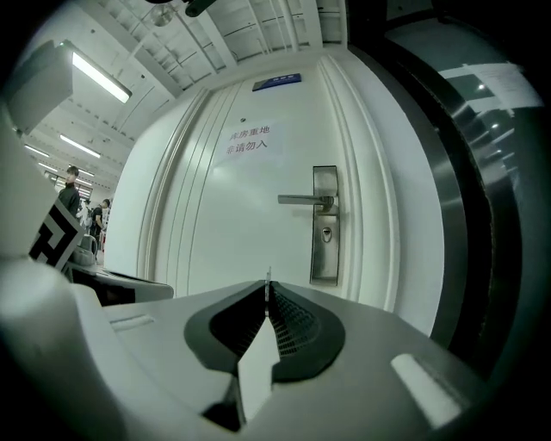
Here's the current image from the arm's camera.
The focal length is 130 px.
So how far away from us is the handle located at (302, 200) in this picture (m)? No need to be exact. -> 0.30 m
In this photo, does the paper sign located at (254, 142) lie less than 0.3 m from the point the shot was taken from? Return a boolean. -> False
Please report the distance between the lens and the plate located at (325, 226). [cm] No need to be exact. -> 32 cm
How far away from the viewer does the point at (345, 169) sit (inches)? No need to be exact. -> 13 in
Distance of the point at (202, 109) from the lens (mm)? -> 689 mm
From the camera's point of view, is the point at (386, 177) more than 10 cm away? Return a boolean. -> True
